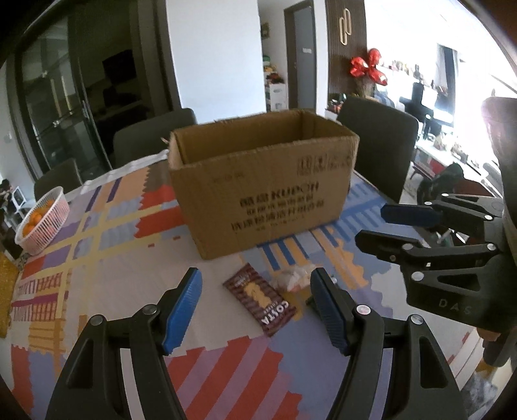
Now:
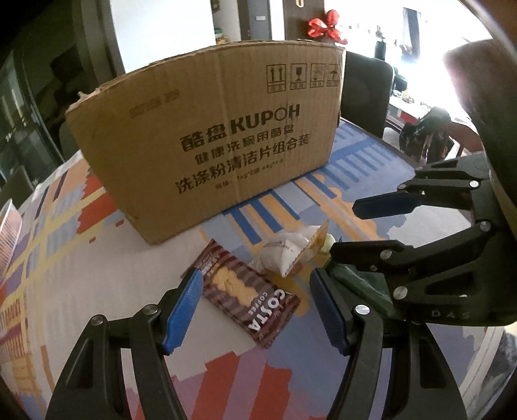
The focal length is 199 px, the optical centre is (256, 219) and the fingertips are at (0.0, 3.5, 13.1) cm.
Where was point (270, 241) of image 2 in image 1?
[285, 270]
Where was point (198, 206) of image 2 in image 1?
[242, 240]
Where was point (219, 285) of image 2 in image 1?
[248, 292]
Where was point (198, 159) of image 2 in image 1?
[248, 212]
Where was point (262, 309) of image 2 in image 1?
[272, 311]
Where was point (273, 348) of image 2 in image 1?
[274, 338]
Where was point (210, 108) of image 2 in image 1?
[260, 184]
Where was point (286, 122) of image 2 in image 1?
[308, 193]
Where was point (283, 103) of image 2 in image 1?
[307, 181]
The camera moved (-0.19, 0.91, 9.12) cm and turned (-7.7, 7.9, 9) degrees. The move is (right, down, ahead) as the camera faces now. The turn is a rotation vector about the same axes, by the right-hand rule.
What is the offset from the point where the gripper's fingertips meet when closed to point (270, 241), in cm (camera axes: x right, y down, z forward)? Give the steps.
Same point in image 1: (285, 270)
Lens distortion: small
With the camera's turn undone = (285, 270) rotated by (7.7, -7.9, -9) degrees = (262, 239)
Parallax in x = 262 - 270 = -8 px, too small to triangulate
Estimated depth ≈ 15.2 cm
Right of the camera = (x - centre x) · depth / focal length = (270 - 256) · 15.2 / 199 = 1.1 cm
Down from the camera = (y - centre y) · depth / focal length = (241 - 219) · 15.2 / 199 = 1.7 cm
From the fingertips = (right, down, depth) - fingertips = (1.1, 1.7, 15.2) - (0.0, 3.5, 13.1) = (1.1, -1.8, 2.1) cm
Would the fingertips close on that exact spot? no
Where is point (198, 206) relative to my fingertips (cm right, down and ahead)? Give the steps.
Same point in image 1: (242, 240)
Lens distortion: small
With the camera's turn undone = (242, 240) rotated by (7.7, -7.9, -9) degrees = (216, 218)
Parallax in x = 216 - 198 = 18 px
Pixels from centre = 216 - 256 = -40 px
Depth = (focal length · move right - pixels from centre · move ahead) / parallax = (199 · (-0.19) - (-40) · 9.12) / 18 = (-37.81 - (-364.8)) / 18 = 326.99 / 18 = 18.2 cm
Right of the camera = (x - centre x) · depth / focal length = (198 - 256) · 18.2 / 199 = -5.3 cm
Down from the camera = (y - centre y) · depth / focal length = (206 - 219) · 18.2 / 199 = -1.2 cm
From the fingertips = (right, down, depth) - fingertips = (-5.3, -1.2, 18.2) - (0.0, 3.5, 13.1) = (-5.3, -4.7, 5.1) cm
Would the fingertips close on that exact spot? no
